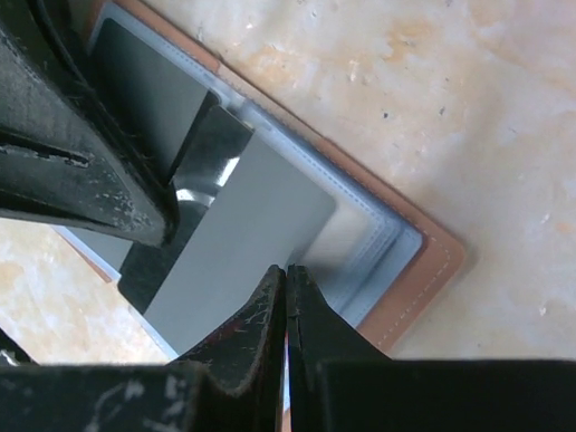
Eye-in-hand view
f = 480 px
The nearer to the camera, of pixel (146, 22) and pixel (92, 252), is pixel (146, 22).
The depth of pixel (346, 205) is 14.8 cm.
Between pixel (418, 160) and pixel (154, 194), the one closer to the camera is pixel (418, 160).
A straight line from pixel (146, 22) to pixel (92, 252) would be 9.5 cm long.
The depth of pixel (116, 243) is 19.4 cm.
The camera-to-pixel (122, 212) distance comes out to 16.9 cm.
